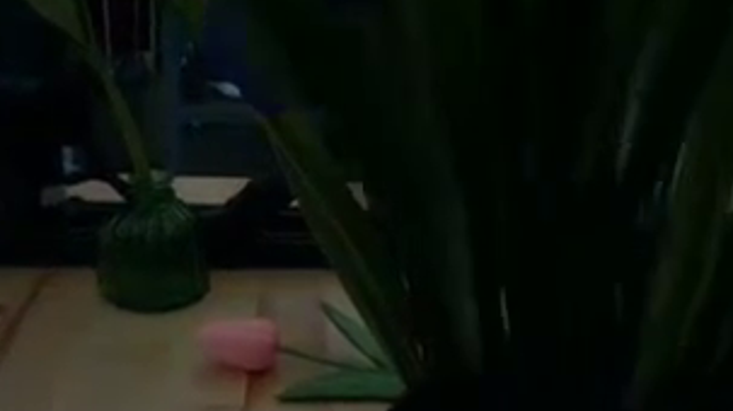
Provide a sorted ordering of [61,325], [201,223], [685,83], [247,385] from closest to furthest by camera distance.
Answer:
1. [685,83]
2. [247,385]
3. [61,325]
4. [201,223]

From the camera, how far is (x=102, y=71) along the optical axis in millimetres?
483

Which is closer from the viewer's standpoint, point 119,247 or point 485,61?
point 485,61

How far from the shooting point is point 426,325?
0.089m

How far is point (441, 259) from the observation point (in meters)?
0.084

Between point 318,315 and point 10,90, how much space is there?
0.228m

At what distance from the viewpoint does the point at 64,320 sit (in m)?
0.520

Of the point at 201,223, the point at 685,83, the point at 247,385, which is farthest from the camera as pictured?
the point at 201,223

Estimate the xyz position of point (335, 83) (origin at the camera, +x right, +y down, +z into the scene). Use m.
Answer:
(-0.003, -0.012, 0.081)

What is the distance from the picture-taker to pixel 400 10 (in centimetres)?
7.5

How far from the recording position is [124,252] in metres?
0.529

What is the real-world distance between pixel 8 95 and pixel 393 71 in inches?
19.52

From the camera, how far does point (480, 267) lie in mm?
83

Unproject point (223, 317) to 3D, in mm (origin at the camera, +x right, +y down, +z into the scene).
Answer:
(-89, 73, 528)

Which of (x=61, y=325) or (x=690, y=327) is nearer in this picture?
(x=690, y=327)

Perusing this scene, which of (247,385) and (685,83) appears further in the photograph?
(247,385)

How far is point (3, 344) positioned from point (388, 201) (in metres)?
0.467

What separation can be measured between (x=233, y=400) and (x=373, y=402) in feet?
0.249

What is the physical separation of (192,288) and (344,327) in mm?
105

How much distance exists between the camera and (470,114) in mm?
77

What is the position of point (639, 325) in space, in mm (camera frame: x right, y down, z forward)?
(29, 13, 80)

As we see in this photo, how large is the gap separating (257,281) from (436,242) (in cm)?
50.3

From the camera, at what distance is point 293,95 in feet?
0.273
